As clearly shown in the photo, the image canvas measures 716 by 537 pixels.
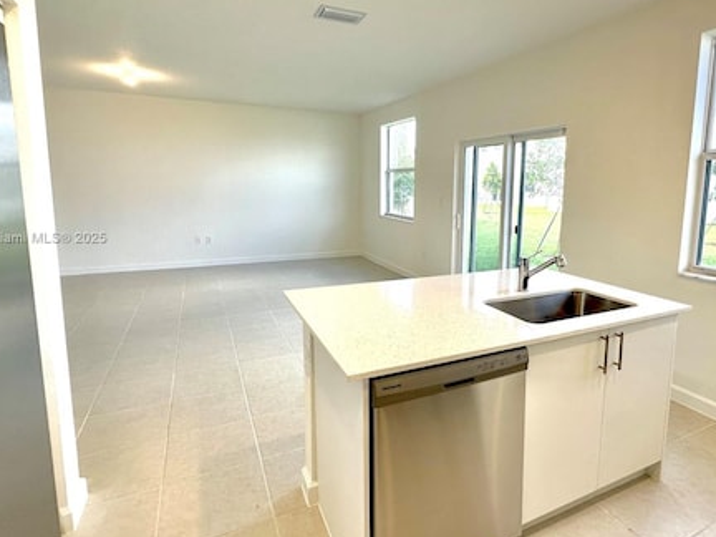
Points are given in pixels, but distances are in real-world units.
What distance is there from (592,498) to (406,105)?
17.2 ft

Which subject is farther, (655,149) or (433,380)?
(655,149)

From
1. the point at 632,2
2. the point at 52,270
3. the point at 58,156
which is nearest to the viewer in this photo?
the point at 52,270

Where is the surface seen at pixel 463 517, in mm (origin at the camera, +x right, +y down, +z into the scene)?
(376, 850, 1464)

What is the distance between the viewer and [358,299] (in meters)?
1.92

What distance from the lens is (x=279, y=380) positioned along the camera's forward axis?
3188 millimetres

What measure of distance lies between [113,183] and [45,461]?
639 cm

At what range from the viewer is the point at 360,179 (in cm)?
776

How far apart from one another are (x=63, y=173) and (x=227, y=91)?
2.56m

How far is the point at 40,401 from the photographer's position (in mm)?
1146

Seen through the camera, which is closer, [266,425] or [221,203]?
[266,425]

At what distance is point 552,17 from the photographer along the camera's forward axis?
2.75 meters

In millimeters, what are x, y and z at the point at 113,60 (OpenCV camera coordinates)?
(-2438, -2157, 4628)

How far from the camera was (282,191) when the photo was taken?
7391 mm

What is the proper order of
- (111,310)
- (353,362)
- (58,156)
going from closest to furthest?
(353,362) < (111,310) < (58,156)

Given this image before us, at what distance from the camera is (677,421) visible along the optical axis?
2342 millimetres

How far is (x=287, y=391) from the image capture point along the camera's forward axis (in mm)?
3024

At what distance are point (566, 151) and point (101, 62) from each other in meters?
4.76

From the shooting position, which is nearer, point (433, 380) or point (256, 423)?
point (433, 380)

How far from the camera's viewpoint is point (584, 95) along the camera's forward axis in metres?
2.97

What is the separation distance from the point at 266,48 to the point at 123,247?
14.0 ft

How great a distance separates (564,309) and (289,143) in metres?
6.04

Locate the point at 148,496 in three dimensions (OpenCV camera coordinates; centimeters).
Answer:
(-91, 101, 216)
